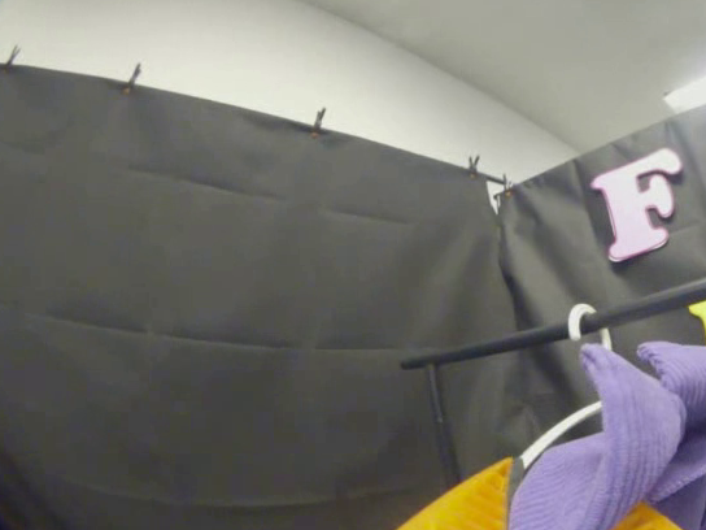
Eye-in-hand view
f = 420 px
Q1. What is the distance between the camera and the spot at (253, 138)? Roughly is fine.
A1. I'd say 1152 mm.

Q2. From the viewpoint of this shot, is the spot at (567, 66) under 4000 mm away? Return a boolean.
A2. True

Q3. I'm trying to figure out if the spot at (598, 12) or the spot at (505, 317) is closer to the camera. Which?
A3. The spot at (505, 317), it seems.

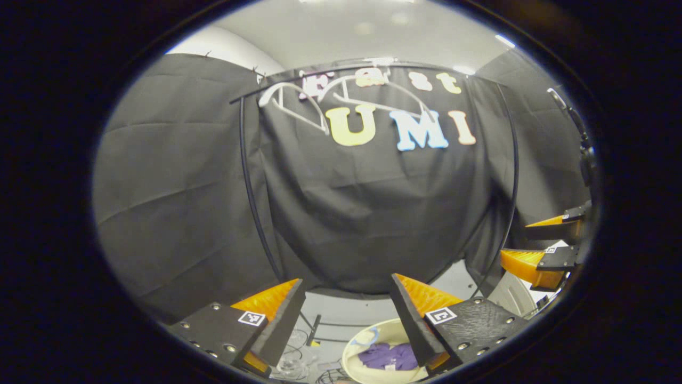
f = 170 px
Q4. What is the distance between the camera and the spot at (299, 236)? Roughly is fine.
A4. I'd say 1075 mm.

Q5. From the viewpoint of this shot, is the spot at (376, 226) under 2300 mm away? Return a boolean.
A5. True

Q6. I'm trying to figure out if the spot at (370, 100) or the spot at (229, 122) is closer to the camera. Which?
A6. The spot at (229, 122), it seems.

